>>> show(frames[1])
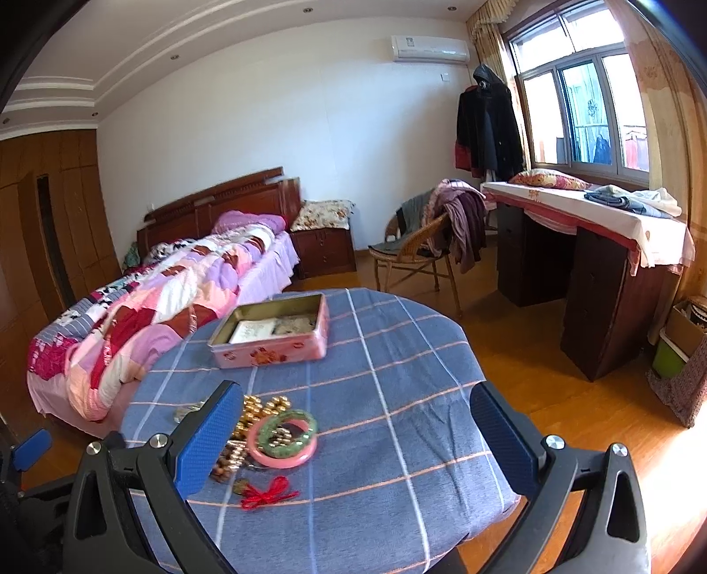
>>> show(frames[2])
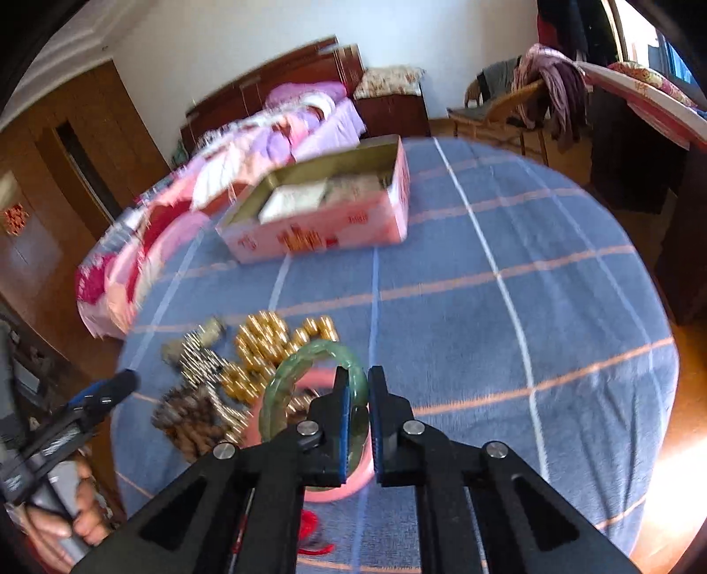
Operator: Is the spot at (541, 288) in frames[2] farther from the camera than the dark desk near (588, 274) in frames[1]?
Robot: no
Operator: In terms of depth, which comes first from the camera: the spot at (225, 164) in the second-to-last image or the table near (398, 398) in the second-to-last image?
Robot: the table near (398, 398) in the second-to-last image
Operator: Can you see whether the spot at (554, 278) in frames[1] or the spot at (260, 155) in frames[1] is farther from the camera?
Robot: the spot at (260, 155) in frames[1]
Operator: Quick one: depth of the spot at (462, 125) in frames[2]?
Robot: 0.9m
